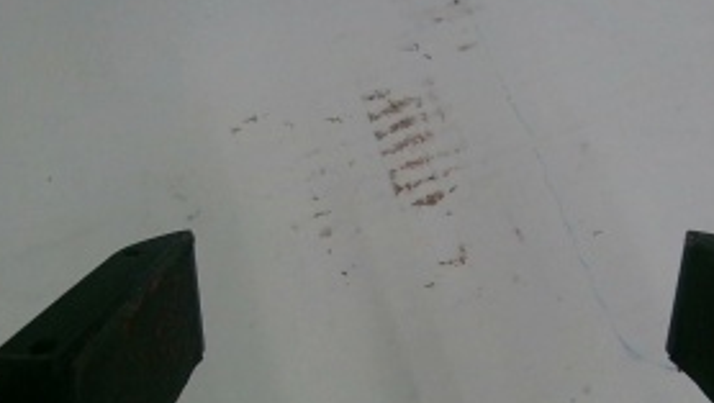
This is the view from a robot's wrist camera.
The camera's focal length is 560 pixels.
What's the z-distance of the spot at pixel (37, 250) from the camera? 28.4 cm.
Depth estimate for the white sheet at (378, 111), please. 30.4 cm.
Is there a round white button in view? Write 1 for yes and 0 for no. 0
